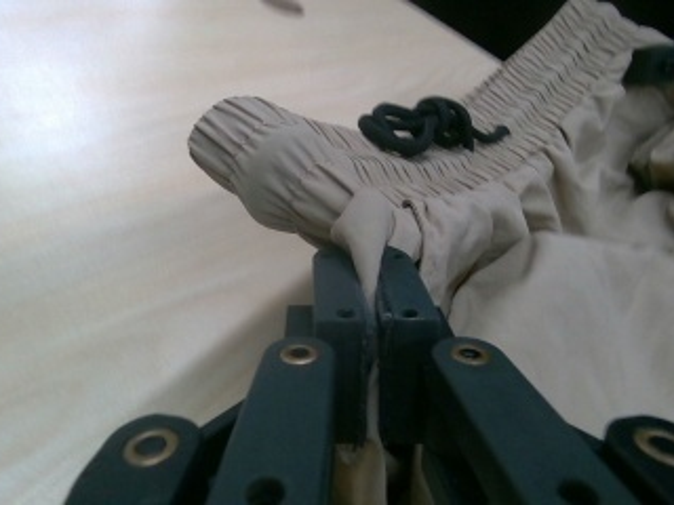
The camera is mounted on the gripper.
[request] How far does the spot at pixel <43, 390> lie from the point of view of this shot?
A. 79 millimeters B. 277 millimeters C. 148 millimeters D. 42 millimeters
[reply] C
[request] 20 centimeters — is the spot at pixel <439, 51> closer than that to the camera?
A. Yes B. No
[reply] B
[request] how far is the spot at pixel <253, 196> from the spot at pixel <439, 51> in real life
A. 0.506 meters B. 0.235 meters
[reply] A
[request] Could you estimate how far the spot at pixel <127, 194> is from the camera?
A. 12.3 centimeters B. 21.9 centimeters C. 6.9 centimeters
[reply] B
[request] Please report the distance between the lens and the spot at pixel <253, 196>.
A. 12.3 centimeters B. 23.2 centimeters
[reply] A
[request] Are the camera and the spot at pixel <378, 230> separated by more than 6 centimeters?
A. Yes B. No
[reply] A
